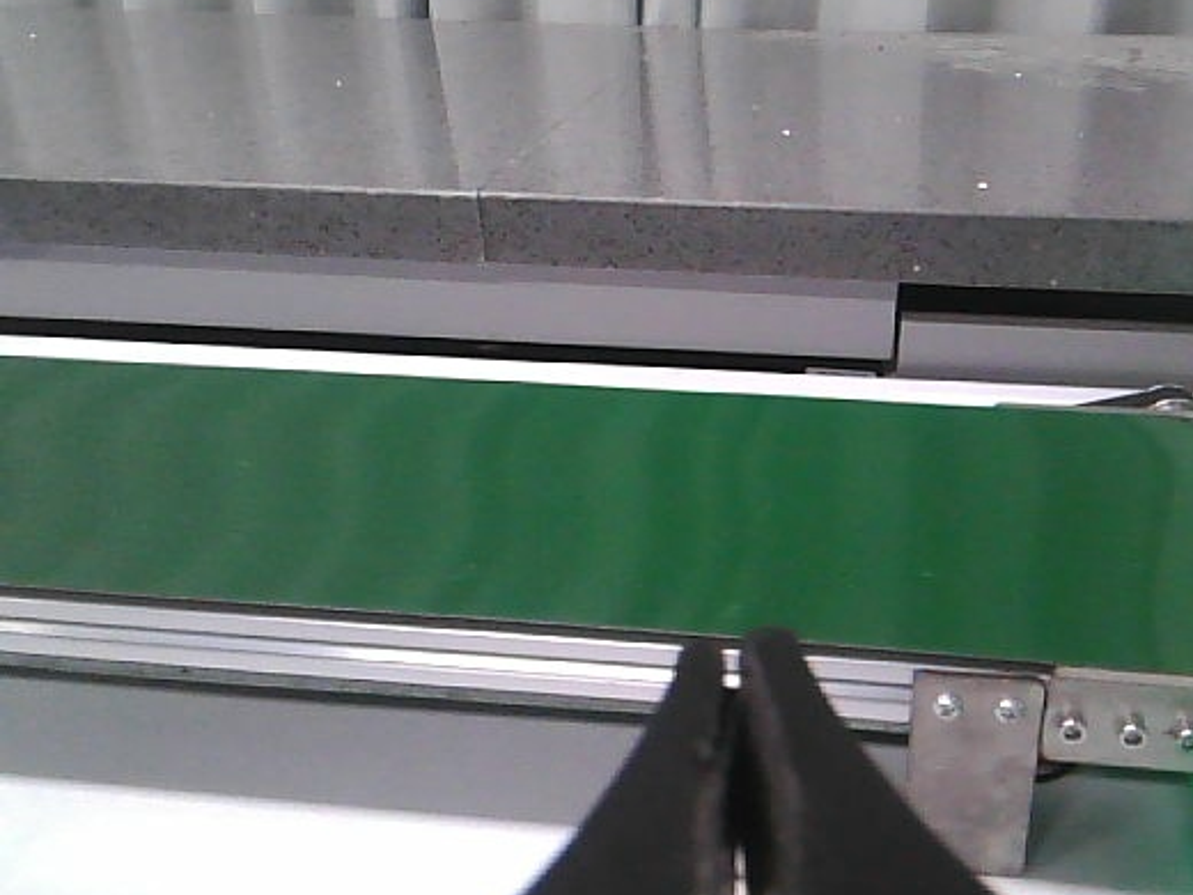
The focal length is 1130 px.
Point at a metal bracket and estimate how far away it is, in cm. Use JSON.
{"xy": [976, 721], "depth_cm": 30.0}
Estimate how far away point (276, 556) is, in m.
0.341
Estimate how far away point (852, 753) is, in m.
0.088
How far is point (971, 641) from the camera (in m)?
0.305
